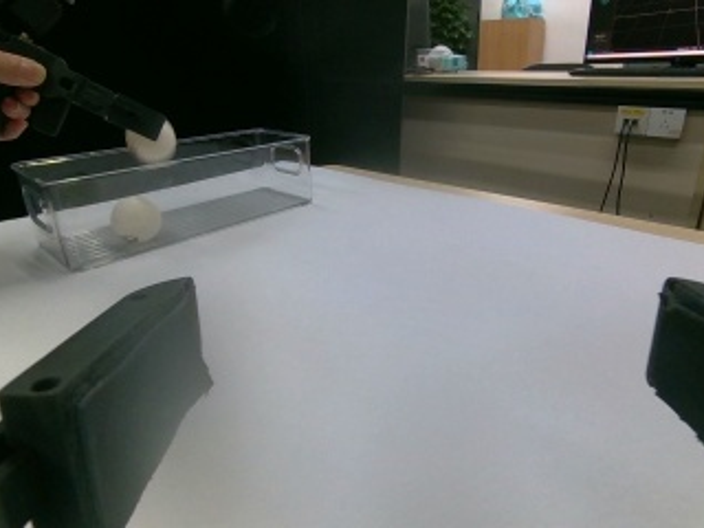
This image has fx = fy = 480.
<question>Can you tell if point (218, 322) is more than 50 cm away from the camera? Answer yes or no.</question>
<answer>No.</answer>
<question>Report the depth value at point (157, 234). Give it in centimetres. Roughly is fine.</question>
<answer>42 cm.</answer>
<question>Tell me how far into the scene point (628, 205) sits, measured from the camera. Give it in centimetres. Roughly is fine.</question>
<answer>140 cm.</answer>
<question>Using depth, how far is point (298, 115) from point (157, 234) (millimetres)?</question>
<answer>750 mm.</answer>
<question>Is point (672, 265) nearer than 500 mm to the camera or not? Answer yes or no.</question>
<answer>Yes.</answer>
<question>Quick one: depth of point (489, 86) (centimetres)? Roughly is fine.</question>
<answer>158 cm.</answer>
